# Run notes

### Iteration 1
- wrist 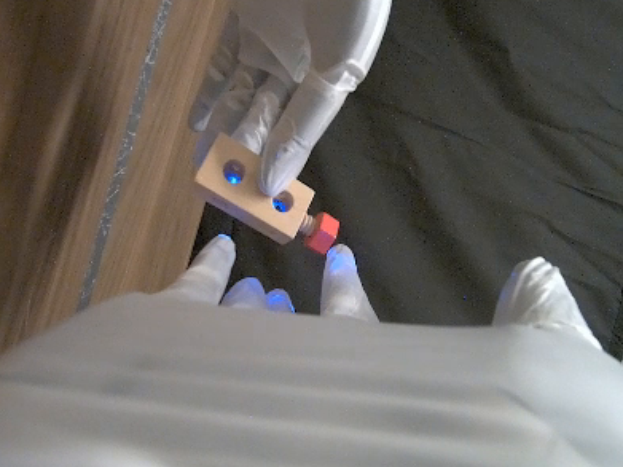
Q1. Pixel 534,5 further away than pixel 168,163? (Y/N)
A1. Y


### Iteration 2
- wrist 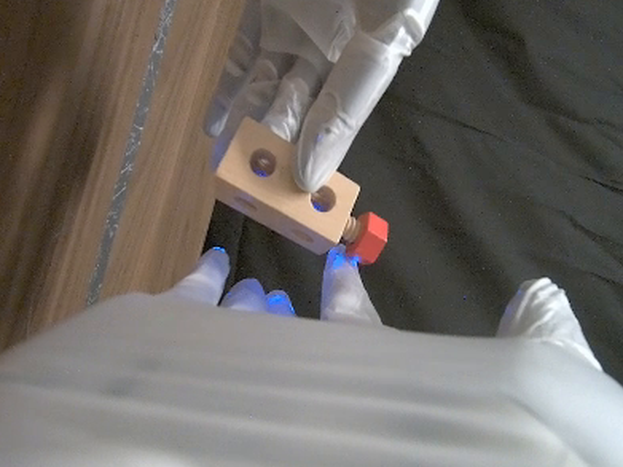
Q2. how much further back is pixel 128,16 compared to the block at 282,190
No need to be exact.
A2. 13 centimetres

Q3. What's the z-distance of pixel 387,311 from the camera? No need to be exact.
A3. 59 centimetres


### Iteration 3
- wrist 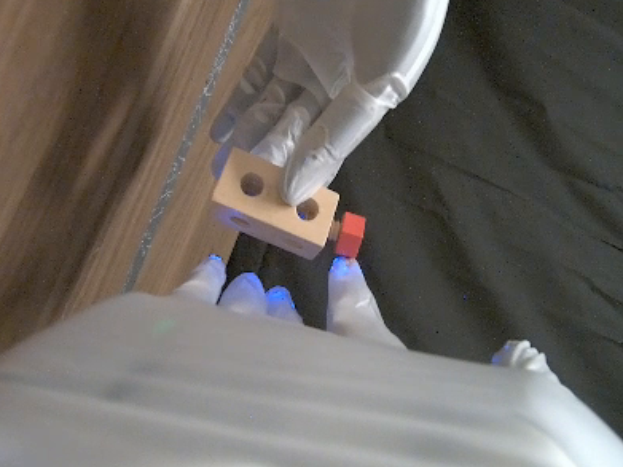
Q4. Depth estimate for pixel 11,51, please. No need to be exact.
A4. 19 centimetres

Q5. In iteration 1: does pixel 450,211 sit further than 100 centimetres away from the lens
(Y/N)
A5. N

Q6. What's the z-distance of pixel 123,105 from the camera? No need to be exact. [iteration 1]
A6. 34 centimetres


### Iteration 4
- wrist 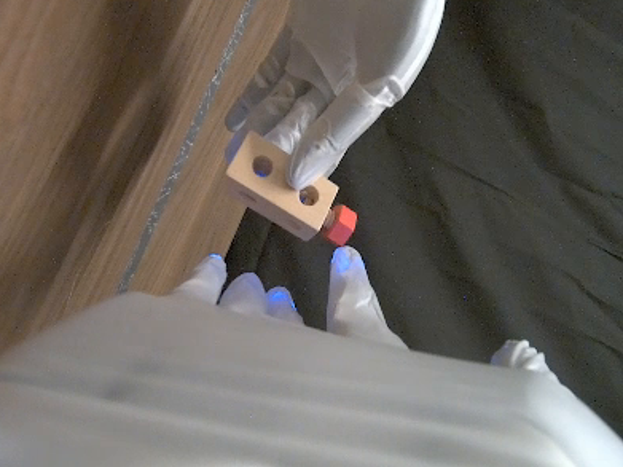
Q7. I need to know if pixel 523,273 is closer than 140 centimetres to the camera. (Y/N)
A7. Y

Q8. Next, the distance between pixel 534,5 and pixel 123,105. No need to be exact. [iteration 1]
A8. 74 centimetres

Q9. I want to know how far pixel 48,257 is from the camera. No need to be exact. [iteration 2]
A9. 27 centimetres

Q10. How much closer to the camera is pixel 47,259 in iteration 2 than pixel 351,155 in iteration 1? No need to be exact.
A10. 38 centimetres

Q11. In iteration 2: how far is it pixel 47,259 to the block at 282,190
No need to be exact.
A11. 20 centimetres

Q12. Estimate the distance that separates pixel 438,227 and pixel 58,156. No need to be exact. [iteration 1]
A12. 55 centimetres

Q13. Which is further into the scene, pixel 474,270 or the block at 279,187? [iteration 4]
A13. pixel 474,270

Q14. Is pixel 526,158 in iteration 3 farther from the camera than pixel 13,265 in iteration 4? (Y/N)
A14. Y

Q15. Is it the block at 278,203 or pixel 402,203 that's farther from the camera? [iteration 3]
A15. pixel 402,203

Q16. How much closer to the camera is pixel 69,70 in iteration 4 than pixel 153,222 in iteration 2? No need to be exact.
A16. 17 centimetres

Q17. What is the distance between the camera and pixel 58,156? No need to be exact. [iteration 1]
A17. 28 centimetres

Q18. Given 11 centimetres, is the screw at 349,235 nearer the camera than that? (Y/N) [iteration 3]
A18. N

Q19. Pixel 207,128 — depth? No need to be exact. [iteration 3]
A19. 39 centimetres

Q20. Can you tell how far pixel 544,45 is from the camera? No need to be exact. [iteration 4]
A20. 70 centimetres

